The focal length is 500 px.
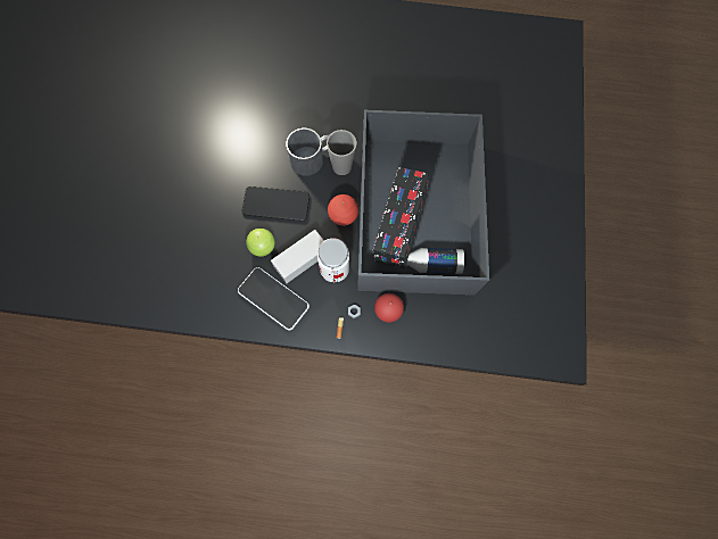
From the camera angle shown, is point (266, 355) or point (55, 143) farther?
point (266, 355)

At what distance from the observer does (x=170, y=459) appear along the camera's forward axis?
1832 mm

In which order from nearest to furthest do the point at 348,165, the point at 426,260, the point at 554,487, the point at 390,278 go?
the point at 390,278, the point at 426,260, the point at 348,165, the point at 554,487

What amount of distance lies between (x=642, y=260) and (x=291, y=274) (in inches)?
66.00

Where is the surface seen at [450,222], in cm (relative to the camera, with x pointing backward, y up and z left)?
(-115.4, 10.9, -21.0)

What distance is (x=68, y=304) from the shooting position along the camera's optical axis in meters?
1.08

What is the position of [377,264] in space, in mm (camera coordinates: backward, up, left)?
(-1120, 12, -41)

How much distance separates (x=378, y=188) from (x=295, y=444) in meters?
1.12

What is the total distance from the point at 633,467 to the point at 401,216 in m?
1.51

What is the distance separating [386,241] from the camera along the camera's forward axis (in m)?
1.01

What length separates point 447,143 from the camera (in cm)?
121.3

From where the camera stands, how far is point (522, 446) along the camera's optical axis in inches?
73.69

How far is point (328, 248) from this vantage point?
1.01 metres

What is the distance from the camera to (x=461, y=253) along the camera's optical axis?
1.08m

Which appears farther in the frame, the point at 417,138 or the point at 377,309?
the point at 417,138

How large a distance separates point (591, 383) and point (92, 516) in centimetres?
190.5

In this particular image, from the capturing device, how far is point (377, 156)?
1200 millimetres

